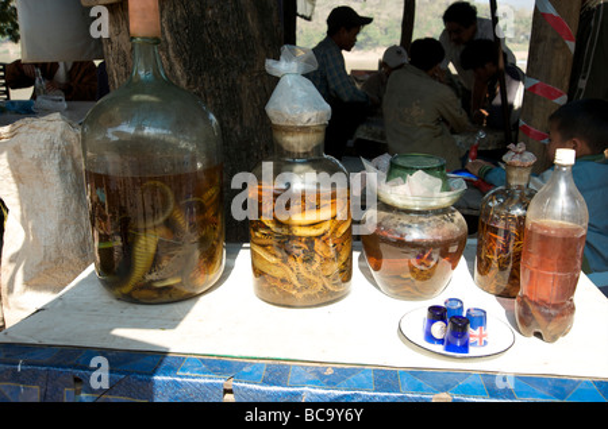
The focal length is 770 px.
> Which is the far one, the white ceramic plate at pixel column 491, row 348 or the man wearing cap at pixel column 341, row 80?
man wearing cap
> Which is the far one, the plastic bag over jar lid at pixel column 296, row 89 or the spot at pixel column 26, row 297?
spot at pixel column 26, row 297
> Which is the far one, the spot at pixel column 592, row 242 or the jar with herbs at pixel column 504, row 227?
spot at pixel column 592, row 242
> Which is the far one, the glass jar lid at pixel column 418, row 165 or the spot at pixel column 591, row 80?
spot at pixel column 591, row 80
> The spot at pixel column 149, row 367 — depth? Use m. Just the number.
1.28
